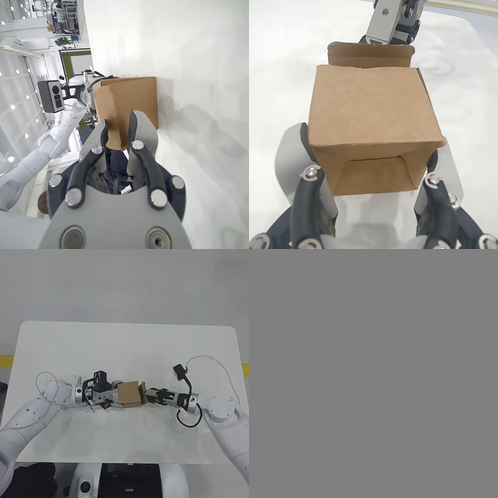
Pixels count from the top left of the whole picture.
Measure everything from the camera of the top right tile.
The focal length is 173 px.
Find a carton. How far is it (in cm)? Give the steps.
Pixel: (371, 110)
Edge pixels: (307, 131), (438, 124)
Size in the image = sqrt((438 - 307)^2 + (131 - 124)^2) = 131 px
True size: about 7.7 cm
Distance = focal length * true size / size in the image = 173 * 7.7 / 131 = 10.2 cm
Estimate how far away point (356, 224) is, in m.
0.141
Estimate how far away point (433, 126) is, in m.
0.103
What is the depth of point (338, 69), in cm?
13.4
